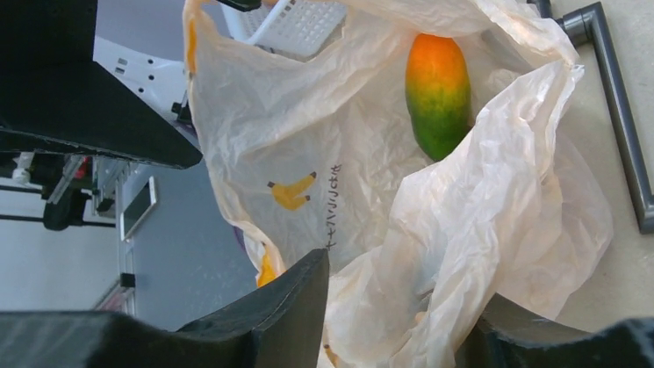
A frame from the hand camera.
**Question:** Sorting the image centre and the mango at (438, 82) by x ascending, which comes first, the centre or the object? Return JSON.
**Answer:** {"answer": "the centre"}

**Question:** Is a right pan the correct fix for the mango being off-centre? Return JSON.
**Answer:** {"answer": "yes"}

